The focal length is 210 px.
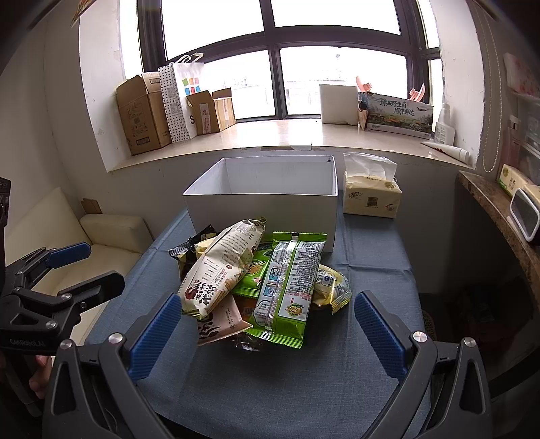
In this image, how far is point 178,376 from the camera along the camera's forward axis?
222 millimetres

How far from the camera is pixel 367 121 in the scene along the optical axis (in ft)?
2.143

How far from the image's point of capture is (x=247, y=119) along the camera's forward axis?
1.005 meters

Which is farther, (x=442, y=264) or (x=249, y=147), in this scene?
(x=442, y=264)

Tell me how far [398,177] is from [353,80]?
26.46 inches

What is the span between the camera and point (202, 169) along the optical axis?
2.072ft

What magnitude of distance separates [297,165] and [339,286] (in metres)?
0.339

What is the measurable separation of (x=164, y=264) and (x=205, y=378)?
0.855 ft

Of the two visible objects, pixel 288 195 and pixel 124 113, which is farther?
pixel 124 113

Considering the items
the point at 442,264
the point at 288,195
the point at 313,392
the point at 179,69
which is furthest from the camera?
the point at 179,69

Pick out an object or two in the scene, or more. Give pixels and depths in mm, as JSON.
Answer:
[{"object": "white box", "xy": [267, 206], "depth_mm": 347}, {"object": "tissue pack", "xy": [371, 196], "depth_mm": 415}, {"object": "cream packet", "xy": [219, 270], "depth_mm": 244}]

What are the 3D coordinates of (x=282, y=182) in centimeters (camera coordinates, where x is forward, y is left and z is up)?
(52.5, -4.2, 13.4)

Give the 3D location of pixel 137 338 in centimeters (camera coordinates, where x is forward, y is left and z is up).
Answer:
(6.7, 5.4, -4.4)

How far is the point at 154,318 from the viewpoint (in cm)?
8.1

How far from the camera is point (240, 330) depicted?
0.214m

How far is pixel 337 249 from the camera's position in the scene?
38.1 centimetres

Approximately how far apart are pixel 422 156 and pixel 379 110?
1.047 feet

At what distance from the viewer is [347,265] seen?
34.8 centimetres
